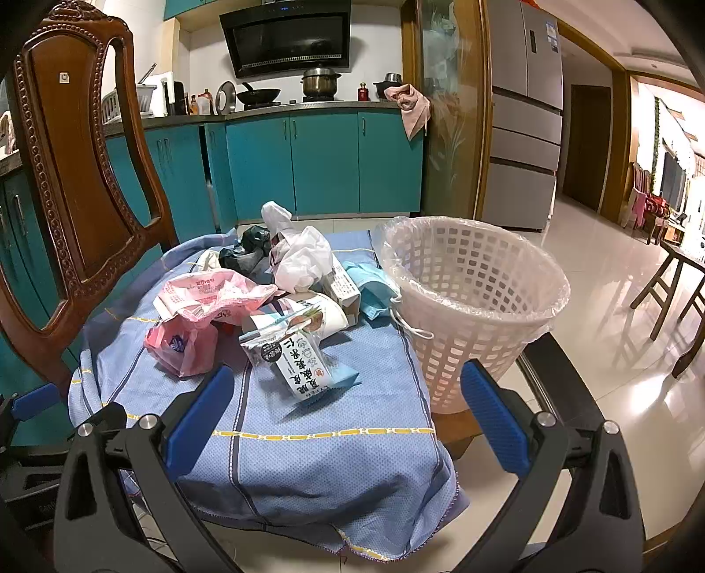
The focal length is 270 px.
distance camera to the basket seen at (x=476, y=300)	19.1 inches
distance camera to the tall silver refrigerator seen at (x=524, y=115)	48.3 inches
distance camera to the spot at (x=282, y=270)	10.9 inches
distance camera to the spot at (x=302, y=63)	59.3 inches
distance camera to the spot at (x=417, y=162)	63.1 inches
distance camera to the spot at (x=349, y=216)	70.9 inches
